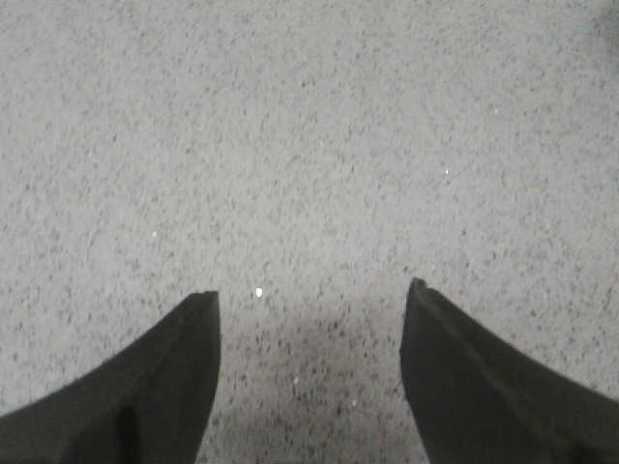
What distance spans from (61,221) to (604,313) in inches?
11.95

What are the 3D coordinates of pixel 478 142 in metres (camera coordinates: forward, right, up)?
(0.295, 0.104, 0.042)

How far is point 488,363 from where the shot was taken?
0.081 metres

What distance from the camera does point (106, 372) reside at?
3.10 inches

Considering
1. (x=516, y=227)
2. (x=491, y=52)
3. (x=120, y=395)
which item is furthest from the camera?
(x=491, y=52)

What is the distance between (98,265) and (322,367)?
0.136 metres

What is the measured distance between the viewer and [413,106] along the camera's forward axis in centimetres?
30.8

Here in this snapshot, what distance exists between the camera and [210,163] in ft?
0.962

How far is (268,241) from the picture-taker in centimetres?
27.0

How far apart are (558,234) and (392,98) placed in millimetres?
130

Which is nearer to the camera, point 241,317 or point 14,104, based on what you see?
point 241,317

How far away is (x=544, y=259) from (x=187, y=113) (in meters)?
0.232

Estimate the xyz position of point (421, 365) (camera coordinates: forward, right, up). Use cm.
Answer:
(10.7, 2.5, -3.5)

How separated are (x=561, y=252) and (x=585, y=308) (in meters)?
0.032

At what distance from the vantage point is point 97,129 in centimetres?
30.6

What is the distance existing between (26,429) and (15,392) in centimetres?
21.5

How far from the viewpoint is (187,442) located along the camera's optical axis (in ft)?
0.307

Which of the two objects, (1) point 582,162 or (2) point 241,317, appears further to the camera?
(1) point 582,162

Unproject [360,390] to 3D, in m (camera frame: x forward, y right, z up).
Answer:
(0.236, 0.025, -0.089)

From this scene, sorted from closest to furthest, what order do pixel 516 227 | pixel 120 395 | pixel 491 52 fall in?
pixel 120 395 → pixel 516 227 → pixel 491 52

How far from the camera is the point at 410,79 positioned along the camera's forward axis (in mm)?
318

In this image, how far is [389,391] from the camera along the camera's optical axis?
23.5cm

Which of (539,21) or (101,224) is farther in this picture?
(539,21)
